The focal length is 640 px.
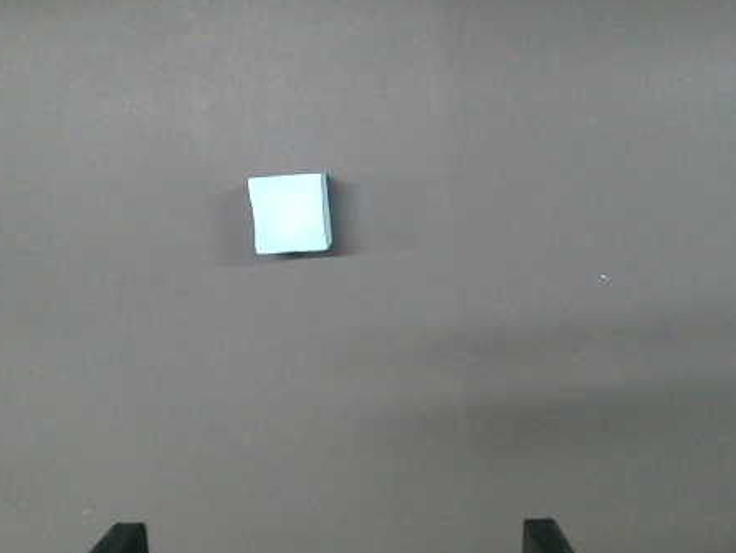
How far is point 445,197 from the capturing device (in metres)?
0.582

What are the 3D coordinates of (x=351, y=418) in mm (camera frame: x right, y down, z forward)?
(-16, 137, 614)

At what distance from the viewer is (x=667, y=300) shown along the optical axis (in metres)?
0.592

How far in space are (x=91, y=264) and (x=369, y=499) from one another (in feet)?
1.141

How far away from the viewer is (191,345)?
60.6 centimetres

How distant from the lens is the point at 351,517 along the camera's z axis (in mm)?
629

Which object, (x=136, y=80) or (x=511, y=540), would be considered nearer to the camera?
(x=136, y=80)

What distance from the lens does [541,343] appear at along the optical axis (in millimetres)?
600

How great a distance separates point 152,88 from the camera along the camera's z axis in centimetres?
57.2

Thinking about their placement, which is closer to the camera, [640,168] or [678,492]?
[640,168]

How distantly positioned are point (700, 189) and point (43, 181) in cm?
59.2

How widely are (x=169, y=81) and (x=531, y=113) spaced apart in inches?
12.50

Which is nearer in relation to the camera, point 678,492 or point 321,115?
point 321,115

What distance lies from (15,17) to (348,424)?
18.26 inches

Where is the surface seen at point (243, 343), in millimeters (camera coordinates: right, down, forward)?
(-117, 64, 605)

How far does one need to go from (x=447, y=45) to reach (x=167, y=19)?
240 mm

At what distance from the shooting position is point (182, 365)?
1.997ft

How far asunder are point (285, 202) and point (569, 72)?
272 millimetres

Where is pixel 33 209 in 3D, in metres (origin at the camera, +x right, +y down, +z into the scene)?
(-0.303, -0.060, 0.589)

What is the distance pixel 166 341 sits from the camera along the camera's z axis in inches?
23.84

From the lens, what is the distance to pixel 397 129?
0.574 m
